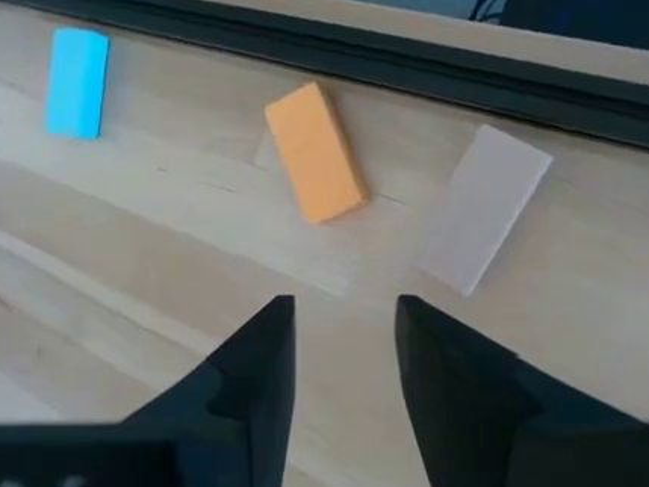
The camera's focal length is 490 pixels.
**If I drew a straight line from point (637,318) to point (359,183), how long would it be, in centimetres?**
~12 cm

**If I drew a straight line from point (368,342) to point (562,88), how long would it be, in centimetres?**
~14 cm

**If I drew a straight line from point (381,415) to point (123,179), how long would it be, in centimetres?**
~19 cm

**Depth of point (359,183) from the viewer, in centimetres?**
About 23 cm from the camera.

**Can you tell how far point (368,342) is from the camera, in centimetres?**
I'd estimate 24 cm.

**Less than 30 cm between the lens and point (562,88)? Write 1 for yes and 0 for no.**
1

